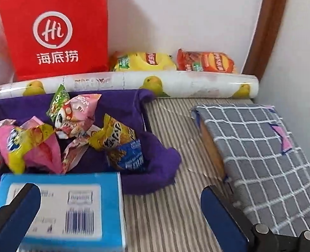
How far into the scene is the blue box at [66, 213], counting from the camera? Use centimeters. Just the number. 17.6
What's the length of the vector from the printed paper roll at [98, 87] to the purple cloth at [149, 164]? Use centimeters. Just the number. 19.5
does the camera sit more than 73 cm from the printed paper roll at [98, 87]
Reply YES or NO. NO
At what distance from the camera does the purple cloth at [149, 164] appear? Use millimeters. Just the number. 280
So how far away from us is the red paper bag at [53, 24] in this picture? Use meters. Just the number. 0.313
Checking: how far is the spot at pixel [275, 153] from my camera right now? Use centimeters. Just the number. 33.7
